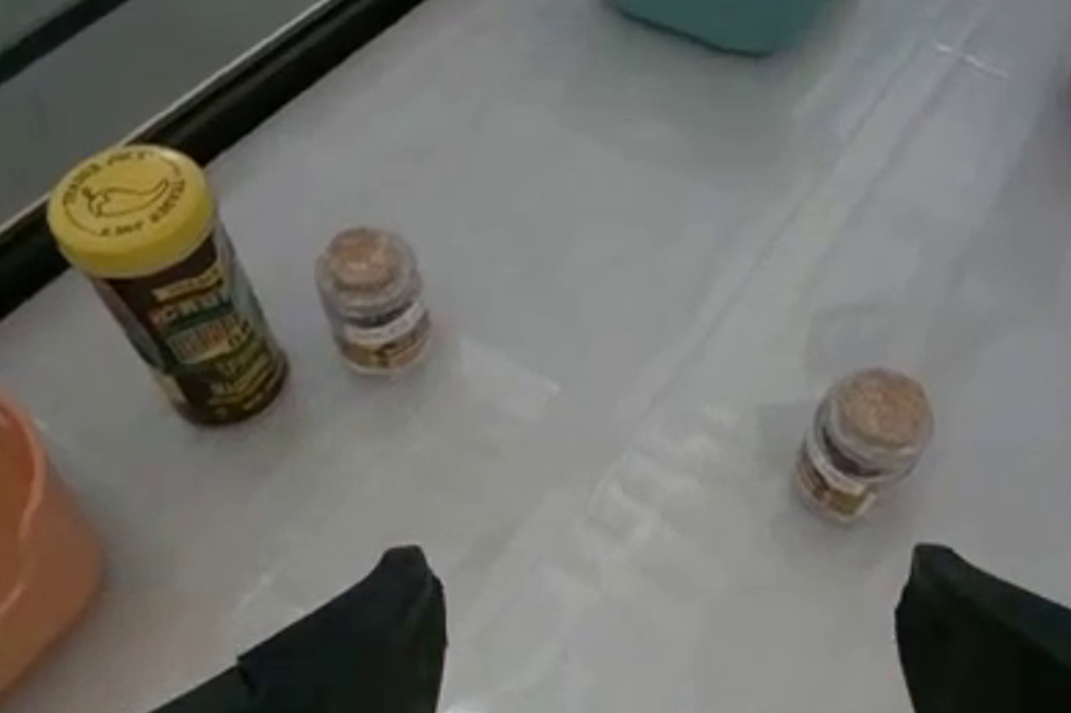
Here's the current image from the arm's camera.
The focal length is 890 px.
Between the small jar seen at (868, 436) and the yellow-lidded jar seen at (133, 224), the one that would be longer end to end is the yellow-lidded jar.
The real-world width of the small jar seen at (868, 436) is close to 38 mm.
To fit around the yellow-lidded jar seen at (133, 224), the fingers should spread 45 mm.
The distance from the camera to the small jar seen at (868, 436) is 312 mm.
